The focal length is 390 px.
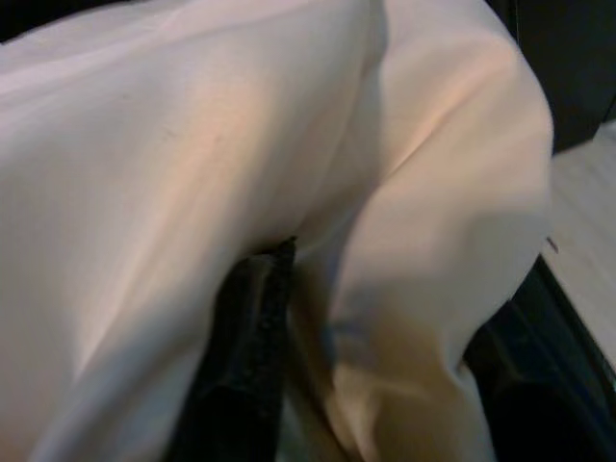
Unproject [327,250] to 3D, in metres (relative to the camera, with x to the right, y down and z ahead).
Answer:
(0.004, 0.006, 0.085)

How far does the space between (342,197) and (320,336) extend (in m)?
0.031

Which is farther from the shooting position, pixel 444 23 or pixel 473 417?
pixel 444 23

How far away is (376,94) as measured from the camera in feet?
0.292

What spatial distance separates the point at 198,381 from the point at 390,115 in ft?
0.222

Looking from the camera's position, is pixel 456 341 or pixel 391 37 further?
pixel 391 37

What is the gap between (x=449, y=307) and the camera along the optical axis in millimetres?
69

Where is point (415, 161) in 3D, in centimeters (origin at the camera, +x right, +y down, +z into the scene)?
(2.4, -1.4, 8.6)

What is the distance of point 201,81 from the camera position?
70 mm

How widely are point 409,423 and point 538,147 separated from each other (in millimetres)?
63

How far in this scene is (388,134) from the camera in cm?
8.9

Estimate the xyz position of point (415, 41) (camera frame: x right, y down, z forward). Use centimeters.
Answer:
(2.5, -4.4, 9.2)

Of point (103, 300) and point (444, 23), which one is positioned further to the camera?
point (444, 23)

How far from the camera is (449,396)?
63 millimetres

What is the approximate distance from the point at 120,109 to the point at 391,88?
58 mm

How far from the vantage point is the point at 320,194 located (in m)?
0.085

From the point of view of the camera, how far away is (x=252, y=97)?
0.220 feet

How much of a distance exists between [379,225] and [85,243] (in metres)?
0.057

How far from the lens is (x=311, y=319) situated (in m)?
0.084

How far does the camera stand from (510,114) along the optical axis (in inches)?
3.35

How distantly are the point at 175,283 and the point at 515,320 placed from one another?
0.179 ft
